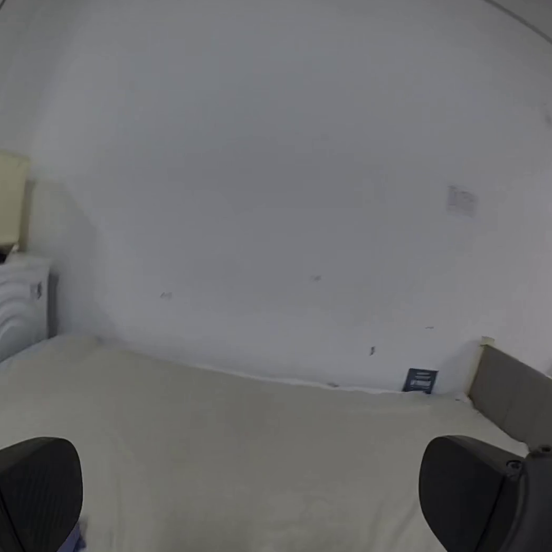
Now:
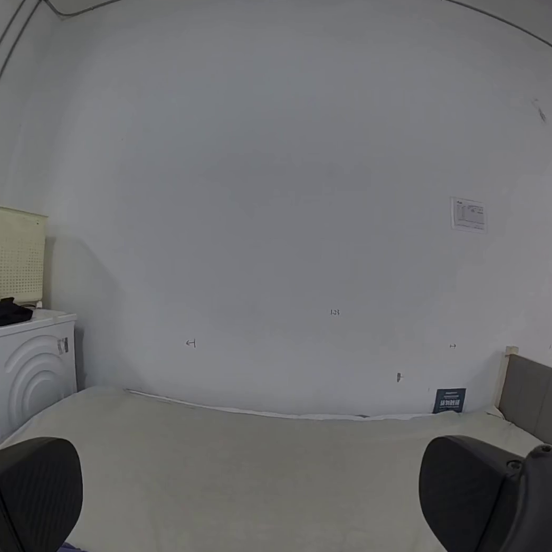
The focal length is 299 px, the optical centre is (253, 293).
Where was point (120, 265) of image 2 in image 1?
[100, 211]
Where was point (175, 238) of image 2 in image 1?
[160, 187]
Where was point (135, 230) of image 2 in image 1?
[119, 176]
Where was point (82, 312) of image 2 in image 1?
[59, 257]
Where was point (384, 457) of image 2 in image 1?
[352, 429]
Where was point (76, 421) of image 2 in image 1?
[47, 371]
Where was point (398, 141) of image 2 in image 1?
[400, 116]
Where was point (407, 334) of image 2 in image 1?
[385, 309]
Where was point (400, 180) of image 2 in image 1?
[397, 154]
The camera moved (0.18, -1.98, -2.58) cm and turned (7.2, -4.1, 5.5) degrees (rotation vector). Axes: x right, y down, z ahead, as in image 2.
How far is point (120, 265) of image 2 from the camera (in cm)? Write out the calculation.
Same point in image 1: (100, 211)
Lens distortion: too large to triangulate
Estimated depth ≈ 140.9 cm
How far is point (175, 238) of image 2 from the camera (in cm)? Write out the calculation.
Same point in image 1: (160, 187)
Lens distortion: too large to triangulate
Estimated depth ≈ 136.7 cm
